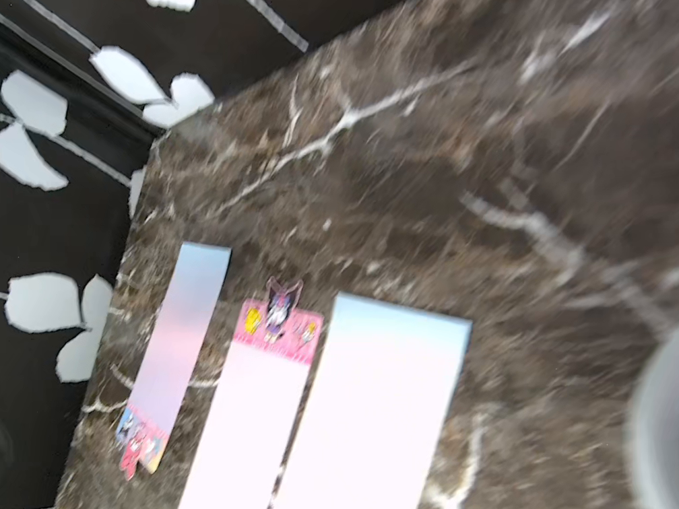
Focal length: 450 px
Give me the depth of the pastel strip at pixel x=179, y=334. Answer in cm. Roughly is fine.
Roughly 43 centimeters from the viewpoint.

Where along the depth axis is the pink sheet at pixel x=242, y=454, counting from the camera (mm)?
It's about 322 millimeters away.

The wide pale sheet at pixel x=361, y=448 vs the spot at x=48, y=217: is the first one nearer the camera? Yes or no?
yes

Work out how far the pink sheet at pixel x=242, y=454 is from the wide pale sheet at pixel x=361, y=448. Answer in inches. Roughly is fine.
It comes to 4 inches.

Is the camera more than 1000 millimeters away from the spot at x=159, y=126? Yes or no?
no

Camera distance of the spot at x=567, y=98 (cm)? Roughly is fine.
It's roughly 28 centimeters from the lens.

